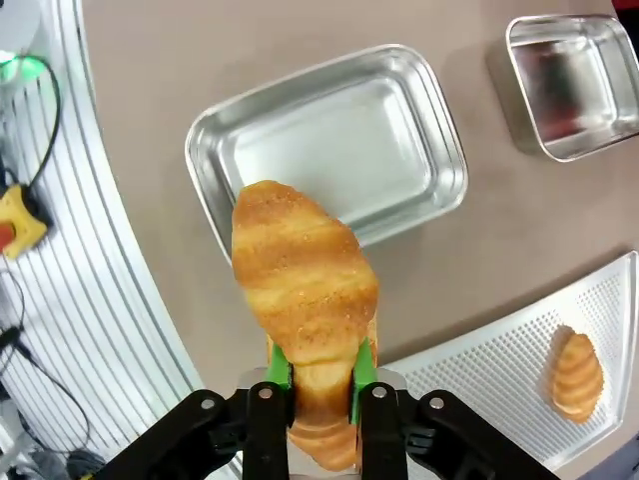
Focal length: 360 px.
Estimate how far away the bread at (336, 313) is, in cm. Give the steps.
Real span: about 3.9 cm
Endpoints: (269, 336), (377, 299)
Span in pixels = sqrt((377 - 269)^2 + (336 - 299)^2) = 114 px
Depth = focal length * real span / span in pixels = 360 * 3.9 / 114 = 12.3 cm
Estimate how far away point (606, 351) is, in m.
0.35
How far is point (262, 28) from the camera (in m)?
0.27
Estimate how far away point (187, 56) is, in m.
0.27
